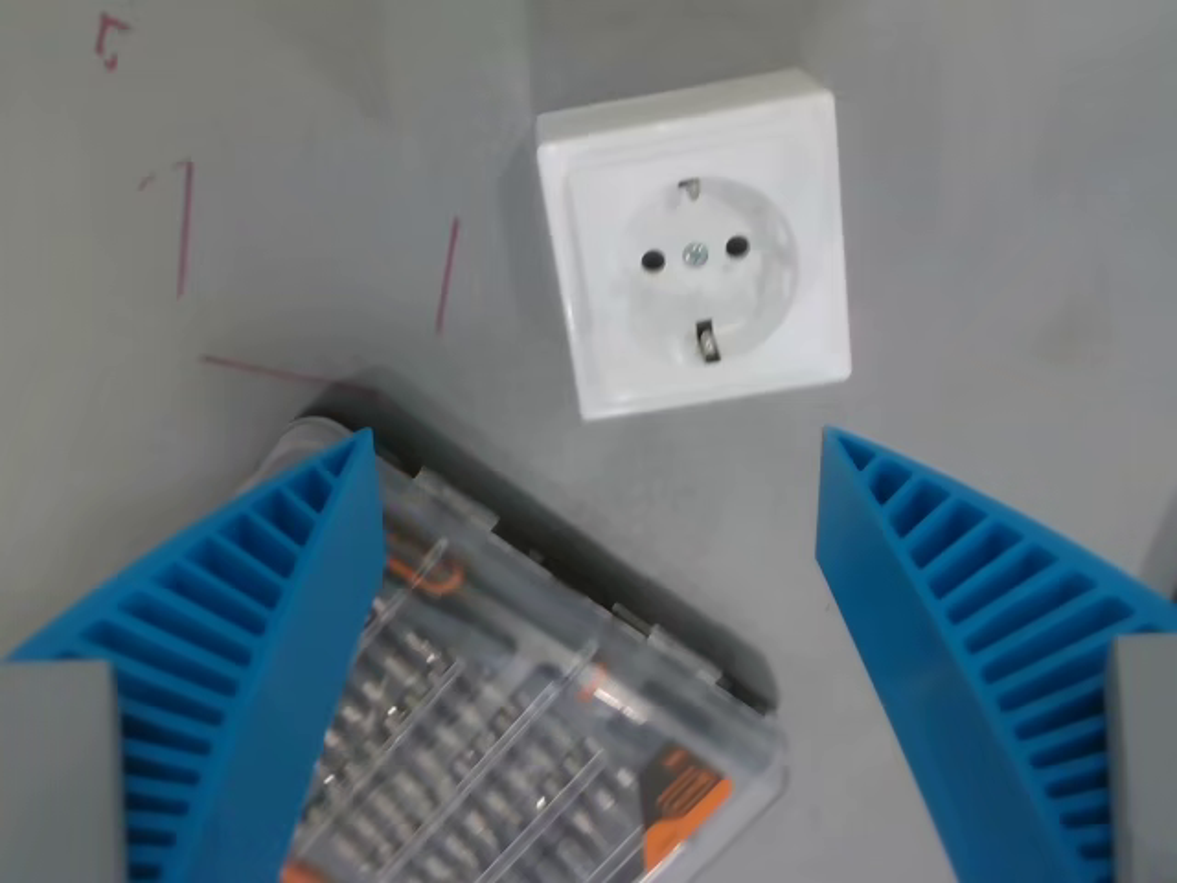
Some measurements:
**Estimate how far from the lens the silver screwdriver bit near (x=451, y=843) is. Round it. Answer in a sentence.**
It's roughly 33 cm from the lens.

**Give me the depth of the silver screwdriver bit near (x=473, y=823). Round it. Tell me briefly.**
Looks like 33 cm.

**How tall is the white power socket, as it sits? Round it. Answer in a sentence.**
It's 5 cm tall.

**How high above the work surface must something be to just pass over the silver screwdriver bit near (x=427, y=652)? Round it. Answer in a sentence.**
Its top is 2 cm up.

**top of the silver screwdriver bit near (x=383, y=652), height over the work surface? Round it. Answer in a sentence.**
Its top is 2 cm up.

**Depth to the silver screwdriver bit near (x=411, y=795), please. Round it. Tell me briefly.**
About 33 cm from the camera.

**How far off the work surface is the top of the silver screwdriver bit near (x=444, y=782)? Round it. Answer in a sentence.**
It reaches 2 cm.

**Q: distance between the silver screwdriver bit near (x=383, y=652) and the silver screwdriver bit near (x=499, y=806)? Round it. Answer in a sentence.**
I'd say 6 cm.

